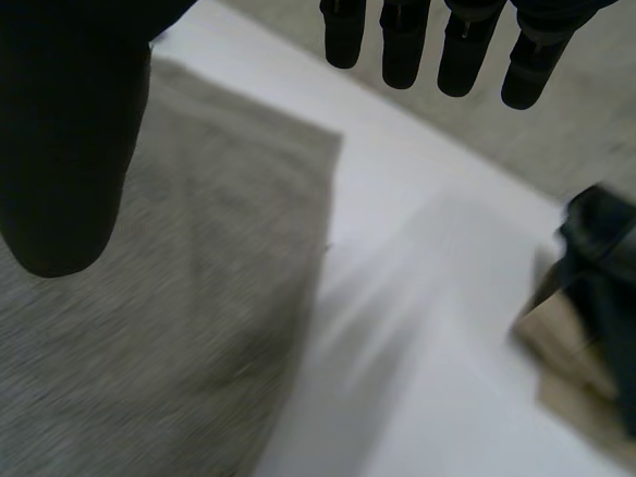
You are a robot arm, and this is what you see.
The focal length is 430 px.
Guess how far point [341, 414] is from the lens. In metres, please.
Depth: 0.235 metres.
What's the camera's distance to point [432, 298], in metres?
Maybe 0.342 metres.
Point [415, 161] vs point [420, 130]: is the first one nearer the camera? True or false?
True.
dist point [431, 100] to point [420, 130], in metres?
It comes to 0.059 metres.
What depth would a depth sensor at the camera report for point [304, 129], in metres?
The camera is 0.496 metres from point [304, 129].
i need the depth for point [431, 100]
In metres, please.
Close to 0.684 metres.
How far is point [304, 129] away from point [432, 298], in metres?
roughly 0.257 metres
